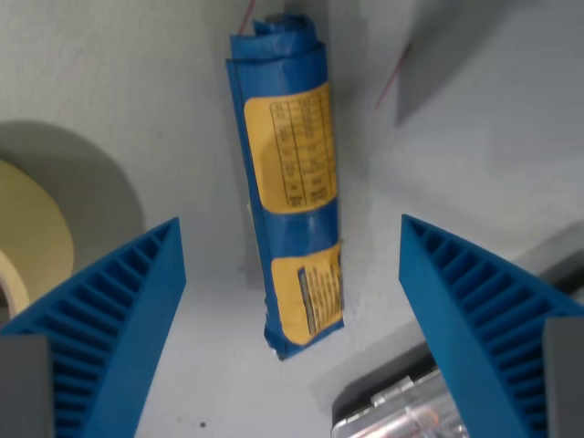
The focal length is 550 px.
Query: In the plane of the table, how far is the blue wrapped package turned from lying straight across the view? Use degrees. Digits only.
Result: 84
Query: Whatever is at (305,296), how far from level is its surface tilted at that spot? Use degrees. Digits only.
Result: 9
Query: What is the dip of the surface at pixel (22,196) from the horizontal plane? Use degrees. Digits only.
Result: 89
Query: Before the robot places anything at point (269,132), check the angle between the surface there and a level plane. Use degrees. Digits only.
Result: 18
